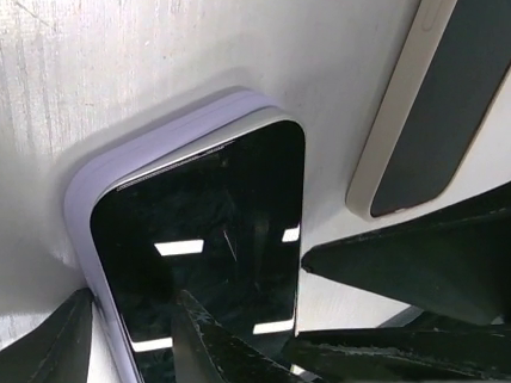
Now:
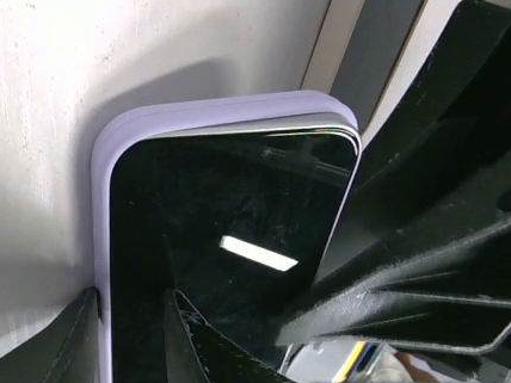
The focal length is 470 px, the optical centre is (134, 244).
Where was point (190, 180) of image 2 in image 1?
moved
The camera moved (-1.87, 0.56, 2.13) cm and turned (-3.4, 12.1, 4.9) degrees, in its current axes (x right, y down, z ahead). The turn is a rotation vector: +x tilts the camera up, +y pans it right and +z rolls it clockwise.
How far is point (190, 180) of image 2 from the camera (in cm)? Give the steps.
In image 1: it moved, so can't triangulate
Depth by eye ≈ 12.4 cm
